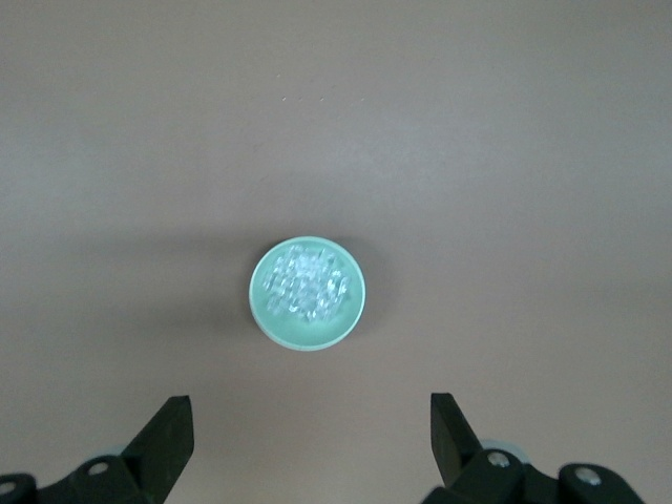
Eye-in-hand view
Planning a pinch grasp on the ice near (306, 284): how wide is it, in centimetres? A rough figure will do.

Something like 10 centimetres.

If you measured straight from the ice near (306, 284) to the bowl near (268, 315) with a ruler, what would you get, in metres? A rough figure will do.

Around 0.06 metres.

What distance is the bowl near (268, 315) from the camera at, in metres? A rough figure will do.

The bowl near (268, 315) sits about 0.49 metres away.

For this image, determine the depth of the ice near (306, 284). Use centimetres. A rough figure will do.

That's 50 centimetres.

